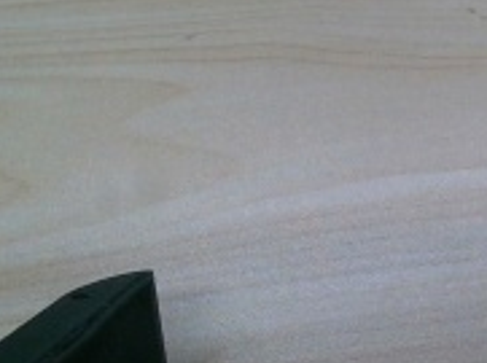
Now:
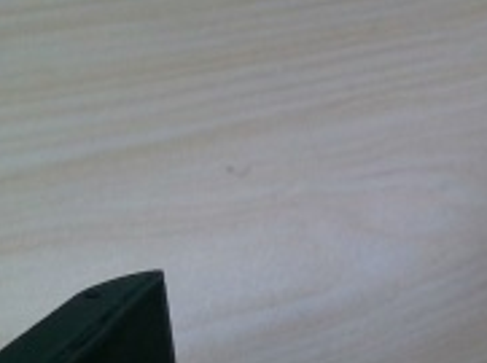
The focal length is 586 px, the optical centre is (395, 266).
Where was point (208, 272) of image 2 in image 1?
[437, 116]
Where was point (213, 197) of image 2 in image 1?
[450, 37]
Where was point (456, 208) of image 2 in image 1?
out of view
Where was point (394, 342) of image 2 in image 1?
out of view
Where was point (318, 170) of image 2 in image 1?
out of view
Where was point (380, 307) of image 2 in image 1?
out of view
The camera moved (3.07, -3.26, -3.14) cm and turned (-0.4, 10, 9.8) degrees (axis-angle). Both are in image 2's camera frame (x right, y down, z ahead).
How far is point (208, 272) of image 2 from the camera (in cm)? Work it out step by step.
Same point in image 1: (437, 116)
Lens distortion: small
Corrected for the turn = (437, 116) rotated by (0.4, -10, -9.8) degrees = (308, 114)
Shift in y = 114 - 272 = -158 px
Pixels from centre = 114 - 266 = -152 px
Depth = (focal length × move down - pixels from centre × move ahead) / shift = (586 × (-3.26) - (-152) × (-3.14)) / (-158) = (-1910.36 - 477.28) / (-158) = -2387.64 / (-158) = 15.1 cm
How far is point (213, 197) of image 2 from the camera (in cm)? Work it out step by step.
Same point in image 1: (450, 37)
Lens distortion: small
Corrected for the turn = (450, 37) rotated by (0.4, -10, -9.8) degrees = (307, 34)
Shift in y = 34 - 197 = -163 px
Pixels from centre = 34 - 266 = -232 px
Depth = (focal length × move down - pixels from centre × move ahead) / shift = (586 × (-3.26) - (-232) × (-3.14)) / (-163) = (-1910.36 - 728.48) / (-163) = -2638.84 / (-163) = 16.2 cm
